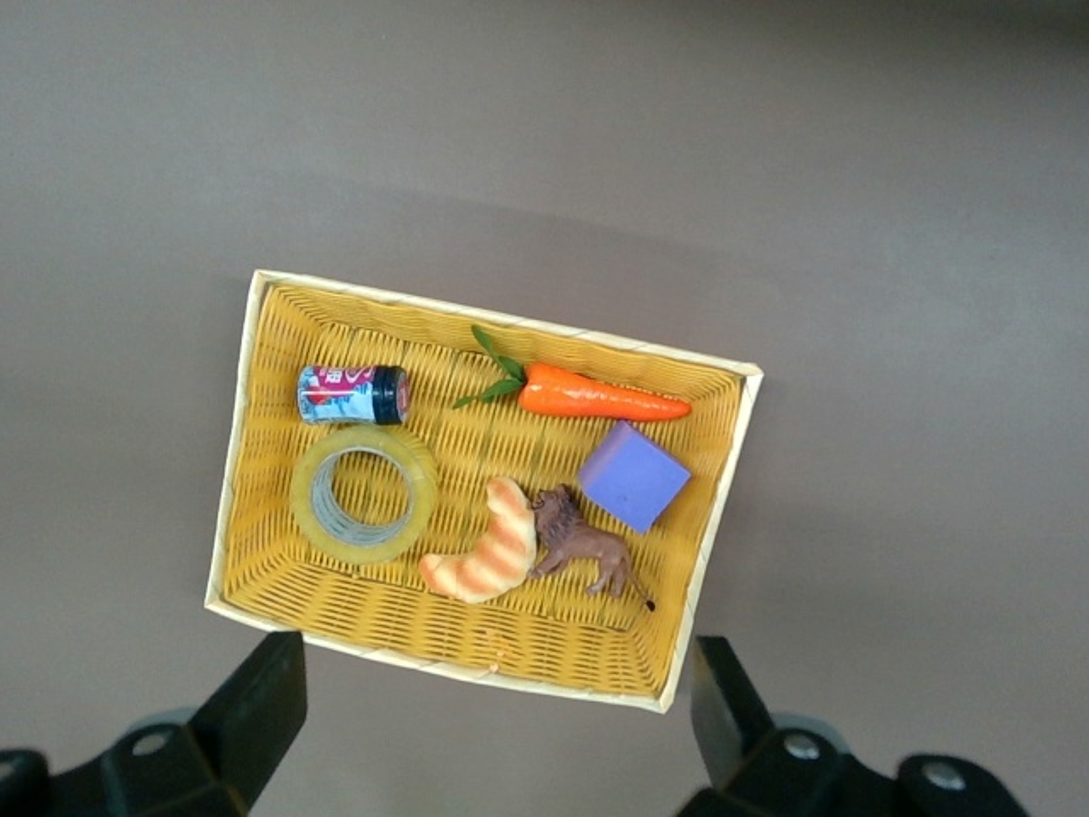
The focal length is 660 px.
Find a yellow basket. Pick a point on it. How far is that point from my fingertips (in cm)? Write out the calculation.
Where the fingertips would meet: pixel (505, 651), depth ≈ 16.4 cm
Yellow basket: pixel (553, 639), depth ≈ 56.8 cm
Ahead = object depth - fingertip depth = 56.8 - 16.4 = 40.4 cm
Right of the fingertips ≈ 1.5 cm
Down from the fingertips ≈ 13.7 cm
Distance = sqrt(ahead^2 + right^2 + down^2) = sqrt(40.4^2 + 1.5^2 + 13.7^2) = 42.7 cm
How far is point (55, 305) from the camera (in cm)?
55.7
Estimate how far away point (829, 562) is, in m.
0.582
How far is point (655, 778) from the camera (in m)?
0.611
